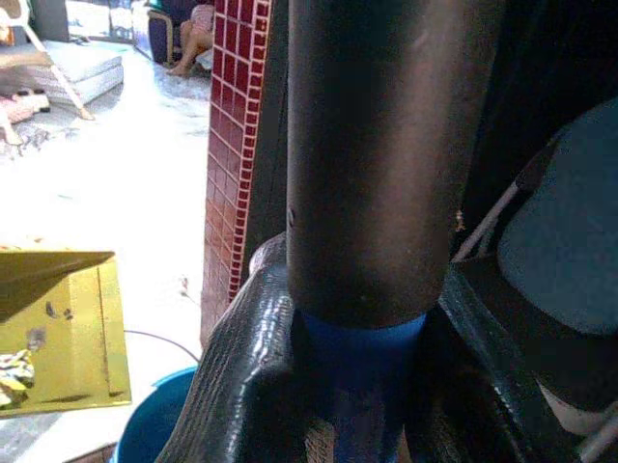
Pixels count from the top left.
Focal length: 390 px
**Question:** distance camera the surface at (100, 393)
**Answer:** 617 millimeters

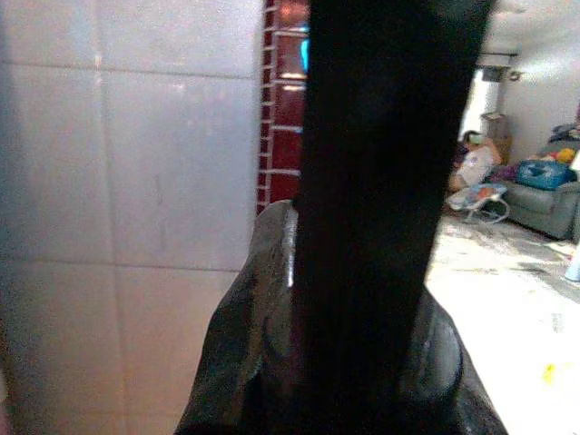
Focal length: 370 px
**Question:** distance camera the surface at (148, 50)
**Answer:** 415 millimeters

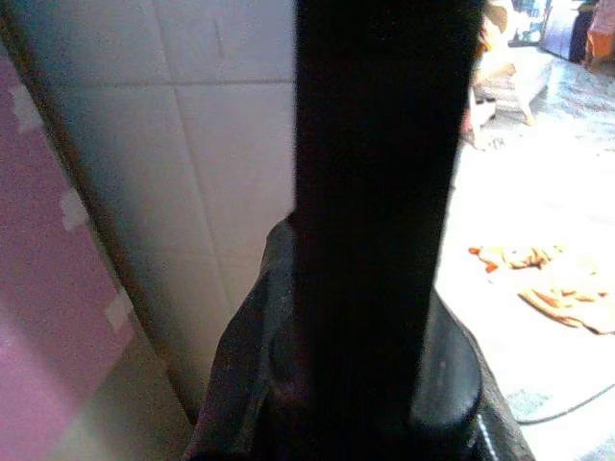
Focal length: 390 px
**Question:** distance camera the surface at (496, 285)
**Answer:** 1160 millimeters

